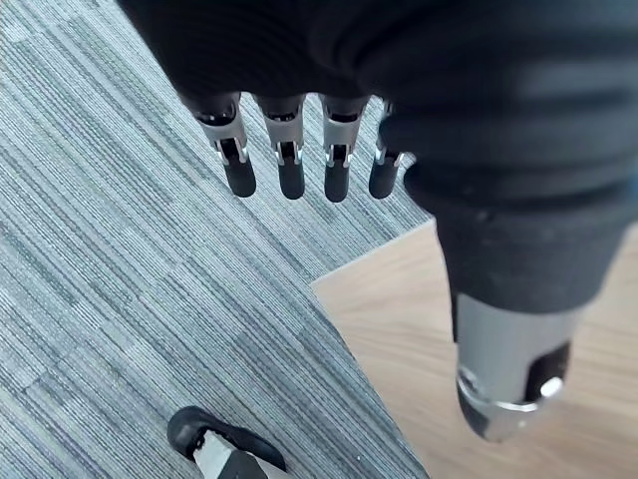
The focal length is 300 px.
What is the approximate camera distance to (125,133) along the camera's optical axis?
531mm

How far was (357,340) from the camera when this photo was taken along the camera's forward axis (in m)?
0.446

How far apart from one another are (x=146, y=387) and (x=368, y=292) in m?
0.370

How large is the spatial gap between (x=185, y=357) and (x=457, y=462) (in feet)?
1.325

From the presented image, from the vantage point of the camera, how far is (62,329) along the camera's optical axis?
1.433ft

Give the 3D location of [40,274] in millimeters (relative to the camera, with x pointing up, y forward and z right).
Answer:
(-39, 444, -422)

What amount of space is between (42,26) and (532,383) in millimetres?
839

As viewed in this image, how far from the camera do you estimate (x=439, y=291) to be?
0.230 meters

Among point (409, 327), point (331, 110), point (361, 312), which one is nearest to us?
point (331, 110)

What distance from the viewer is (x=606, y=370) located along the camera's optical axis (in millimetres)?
153

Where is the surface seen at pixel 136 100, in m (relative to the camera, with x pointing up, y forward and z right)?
(0.267, 0.552, -0.348)

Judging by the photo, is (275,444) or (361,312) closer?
(361,312)

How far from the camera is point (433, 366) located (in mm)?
299

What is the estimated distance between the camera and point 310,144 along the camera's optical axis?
25.46 inches

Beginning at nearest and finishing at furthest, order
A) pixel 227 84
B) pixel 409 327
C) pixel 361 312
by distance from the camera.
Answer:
pixel 227 84, pixel 409 327, pixel 361 312

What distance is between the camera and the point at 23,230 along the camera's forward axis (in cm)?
45.1

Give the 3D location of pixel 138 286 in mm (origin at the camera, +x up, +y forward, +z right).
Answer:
(-61, 479, -299)

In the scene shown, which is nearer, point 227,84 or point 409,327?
point 227,84

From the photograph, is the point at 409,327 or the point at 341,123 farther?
the point at 409,327

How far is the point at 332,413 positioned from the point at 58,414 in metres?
0.396

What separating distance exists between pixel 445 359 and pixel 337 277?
158 mm

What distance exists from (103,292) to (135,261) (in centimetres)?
6.1

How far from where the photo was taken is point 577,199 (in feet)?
0.134
